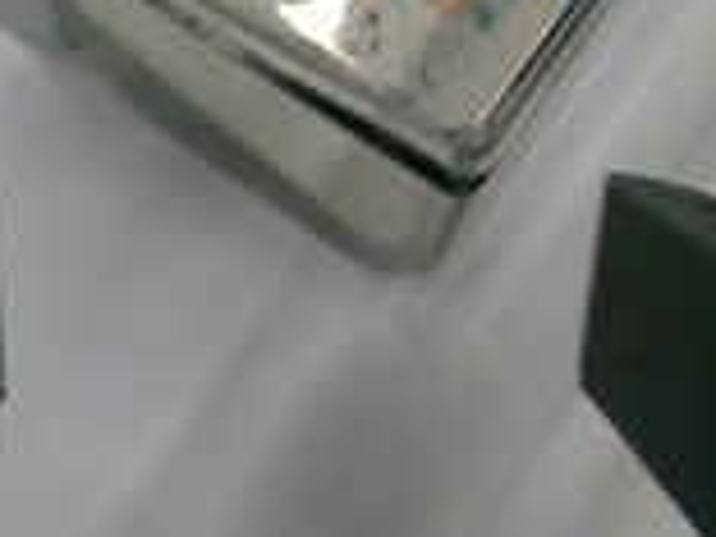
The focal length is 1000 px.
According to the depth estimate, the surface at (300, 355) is 14.2cm from the camera.
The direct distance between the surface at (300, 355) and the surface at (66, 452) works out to 3.6cm.
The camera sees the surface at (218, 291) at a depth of 14.4cm.
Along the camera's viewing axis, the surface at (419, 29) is 13.8cm out.
